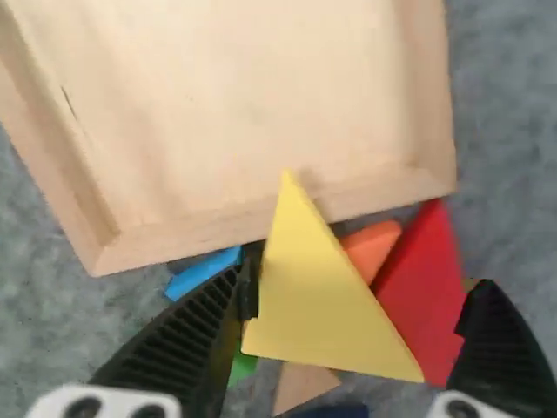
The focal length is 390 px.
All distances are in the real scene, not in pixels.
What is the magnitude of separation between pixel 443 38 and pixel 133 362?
0.113 m

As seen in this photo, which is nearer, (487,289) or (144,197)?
(487,289)

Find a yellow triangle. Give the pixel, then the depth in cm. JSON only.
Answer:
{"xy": [326, 305], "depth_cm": 13.2}

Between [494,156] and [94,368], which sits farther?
[94,368]

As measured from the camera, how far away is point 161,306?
0.149m

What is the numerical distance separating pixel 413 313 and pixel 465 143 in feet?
0.208

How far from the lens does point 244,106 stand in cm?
12.0

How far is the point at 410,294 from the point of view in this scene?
0.465ft

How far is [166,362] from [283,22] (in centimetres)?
9.3

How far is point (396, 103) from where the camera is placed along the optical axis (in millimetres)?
118

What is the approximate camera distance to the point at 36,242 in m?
0.136

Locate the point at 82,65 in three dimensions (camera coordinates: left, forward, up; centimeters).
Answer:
(5.7, 10.9, 4.0)

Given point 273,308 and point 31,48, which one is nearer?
point 31,48

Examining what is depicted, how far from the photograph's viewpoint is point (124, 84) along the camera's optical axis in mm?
114

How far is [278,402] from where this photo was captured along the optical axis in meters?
0.163

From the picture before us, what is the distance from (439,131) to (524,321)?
57 millimetres

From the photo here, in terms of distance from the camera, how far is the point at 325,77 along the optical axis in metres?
0.117

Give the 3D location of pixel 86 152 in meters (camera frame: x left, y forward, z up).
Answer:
(0.061, 0.120, 0.017)
